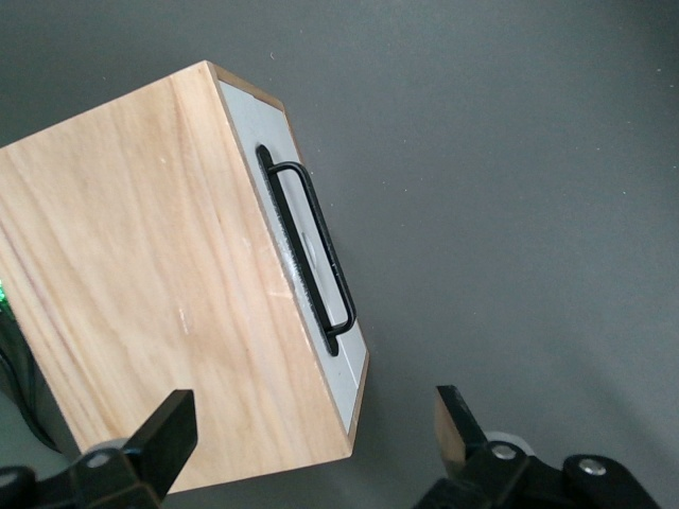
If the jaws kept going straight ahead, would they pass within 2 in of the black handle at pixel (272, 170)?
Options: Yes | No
No
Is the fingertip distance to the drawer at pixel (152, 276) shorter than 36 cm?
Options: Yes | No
Yes
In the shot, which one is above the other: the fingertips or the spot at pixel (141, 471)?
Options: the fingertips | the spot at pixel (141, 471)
the fingertips
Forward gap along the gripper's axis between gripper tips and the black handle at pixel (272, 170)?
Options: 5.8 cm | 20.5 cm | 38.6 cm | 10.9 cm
20.5 cm
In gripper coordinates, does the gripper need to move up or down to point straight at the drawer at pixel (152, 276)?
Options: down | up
up
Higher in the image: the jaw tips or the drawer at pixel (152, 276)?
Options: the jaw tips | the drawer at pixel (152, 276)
the drawer at pixel (152, 276)
